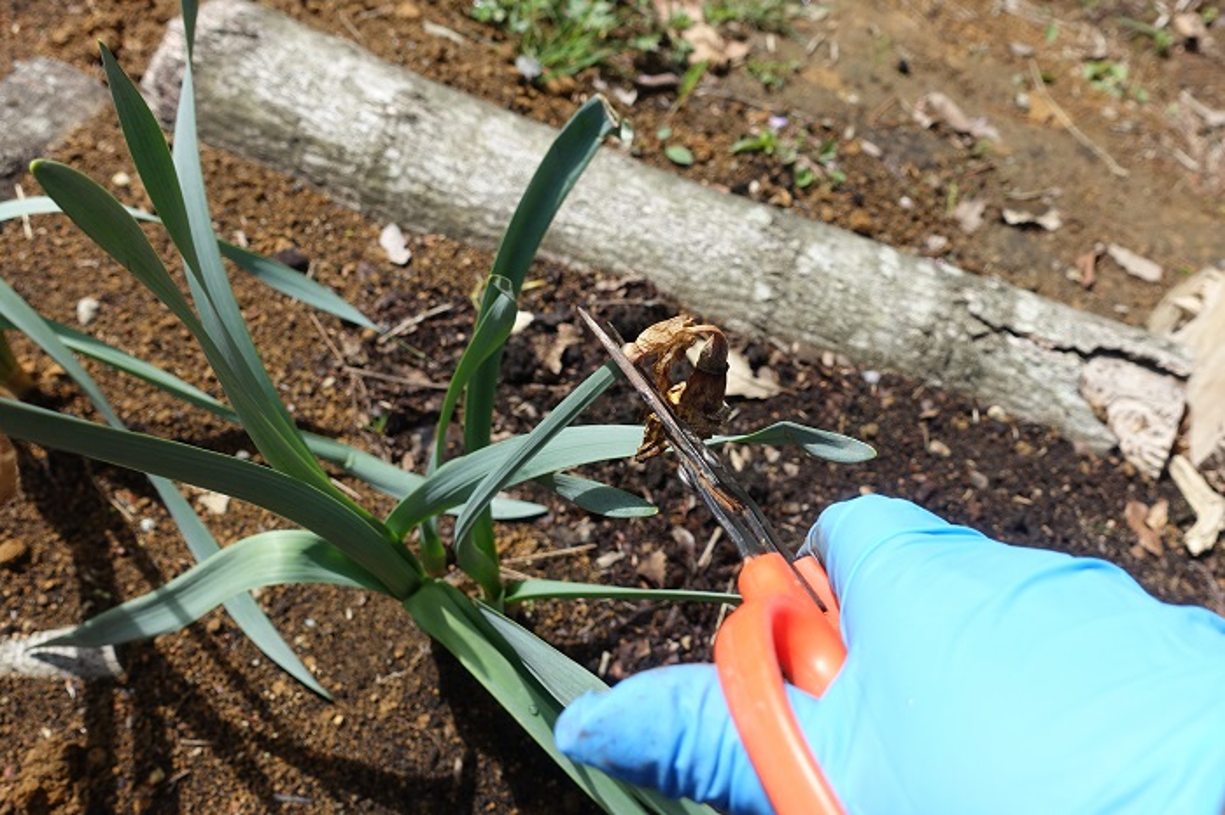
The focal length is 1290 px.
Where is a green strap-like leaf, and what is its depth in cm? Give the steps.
Position in the image: (163, 287)
Edges: (51, 161), (342, 501)
Span in pixels = sqrt((342 - 51)**2 + (501 - 161)**2) = 448 px
Actual span ~ 13.4 cm
Distance = focal length * actual span / span in pixels = 1290 * 13.4 / 448 = 38.6 cm
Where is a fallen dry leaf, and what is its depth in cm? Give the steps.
Position in the image: (1136, 408)
Edges: (1096, 357), (1168, 457)
Span in pixels = sqrt((1168 - 1096)**2 + (457 - 357)**2) = 123 px
Actual span ~ 6.9 cm
Distance = focal length * actual span / span in pixels = 1290 * 6.9 / 123 = 72.4 cm
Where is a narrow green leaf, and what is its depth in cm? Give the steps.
Position in the image: (209, 273)
Edges: (104, 46), (359, 515)
Span in pixels = sqrt((359 - 104)**2 + (515 - 46)**2) = 534 px
Actual span ~ 18.3 cm
Distance = focal length * actual span / span in pixels = 1290 * 18.3 / 534 = 44.2 cm
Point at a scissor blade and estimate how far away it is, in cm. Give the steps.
Position in the image: (700, 462)
Edges: (581, 308), (788, 560)
Span in pixels = sqrt((788 - 581)**2 + (560 - 308)**2) = 326 px
Actual span ~ 10.0 cm
Distance = focal length * actual span / span in pixels = 1290 * 10.0 / 326 = 39.6 cm
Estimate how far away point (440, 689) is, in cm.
57.5
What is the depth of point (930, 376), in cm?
72.8
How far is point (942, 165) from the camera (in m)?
0.90
